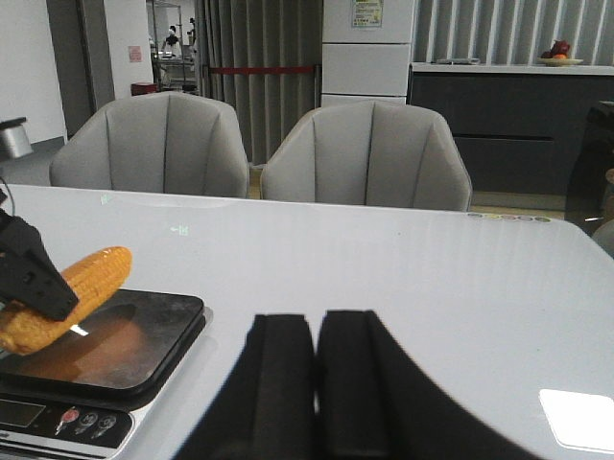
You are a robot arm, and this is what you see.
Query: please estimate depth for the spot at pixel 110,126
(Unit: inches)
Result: 47.6
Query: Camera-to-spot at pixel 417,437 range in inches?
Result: 2.7
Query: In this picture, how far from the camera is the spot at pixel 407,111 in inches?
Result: 45.0
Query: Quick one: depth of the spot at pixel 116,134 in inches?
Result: 47.7
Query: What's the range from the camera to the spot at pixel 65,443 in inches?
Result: 12.5
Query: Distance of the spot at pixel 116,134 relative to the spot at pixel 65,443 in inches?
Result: 40.0
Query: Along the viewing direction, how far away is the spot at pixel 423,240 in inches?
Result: 28.7
